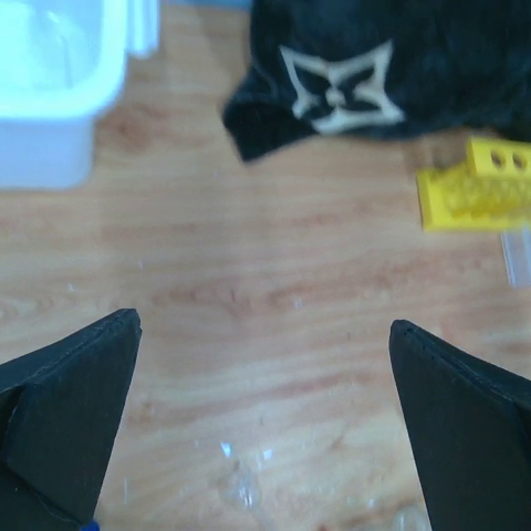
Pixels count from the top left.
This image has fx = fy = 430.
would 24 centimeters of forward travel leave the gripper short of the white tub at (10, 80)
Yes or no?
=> yes
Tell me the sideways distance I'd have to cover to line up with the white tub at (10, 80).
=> 24.7 centimeters left
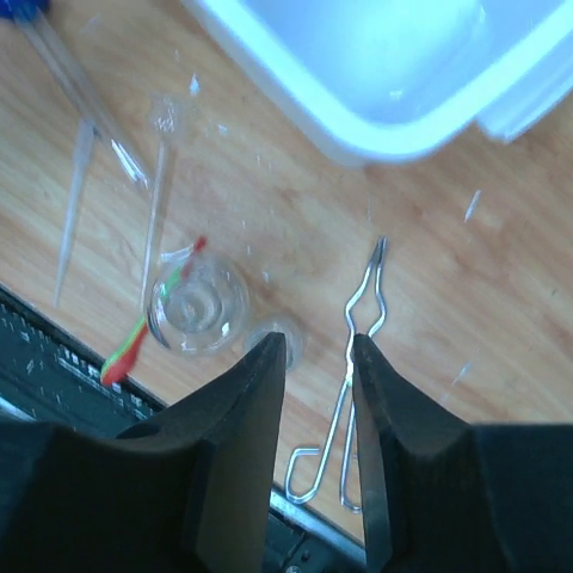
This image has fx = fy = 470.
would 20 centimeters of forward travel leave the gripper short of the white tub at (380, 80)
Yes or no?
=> yes
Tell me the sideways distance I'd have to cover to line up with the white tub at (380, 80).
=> 4.2 centimeters right
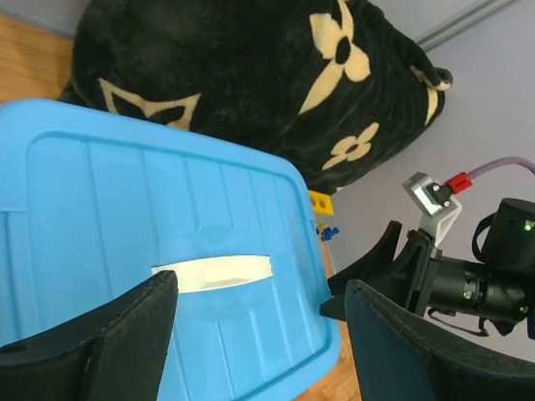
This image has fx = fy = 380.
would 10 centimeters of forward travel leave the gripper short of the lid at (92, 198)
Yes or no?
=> no
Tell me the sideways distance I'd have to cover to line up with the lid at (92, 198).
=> 10.7 centimeters left
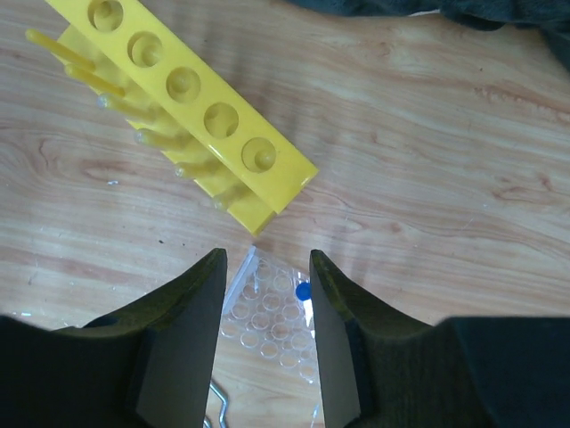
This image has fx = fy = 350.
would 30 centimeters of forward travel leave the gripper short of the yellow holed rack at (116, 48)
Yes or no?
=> no
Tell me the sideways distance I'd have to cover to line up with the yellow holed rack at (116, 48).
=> 9.6 centimeters left
